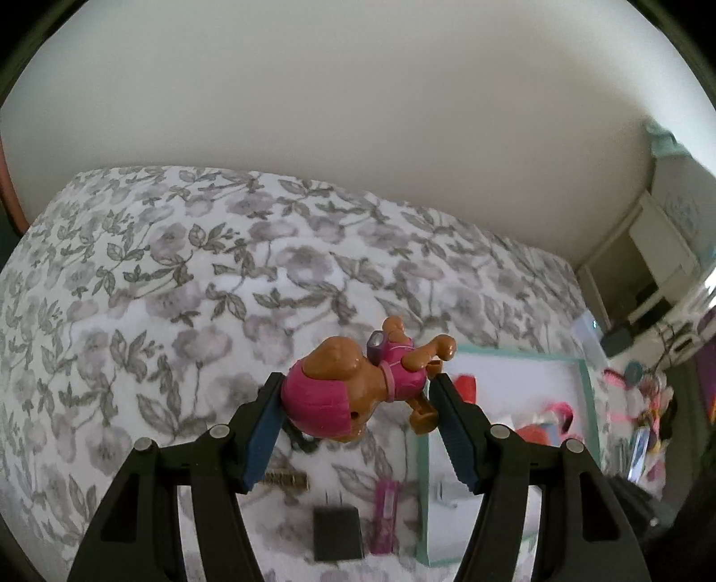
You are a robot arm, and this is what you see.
Based on this photo, what's the distance between point [314, 156] and the floral bedspread at [179, 268] (cm)?
~29.2 cm
How far into the scene is the floral bedspread at [179, 268], counting from the camera (cm)?
~29.3 cm
Could you estimate how far point [206, 301] is from the camera (cm)?
~27.9 cm
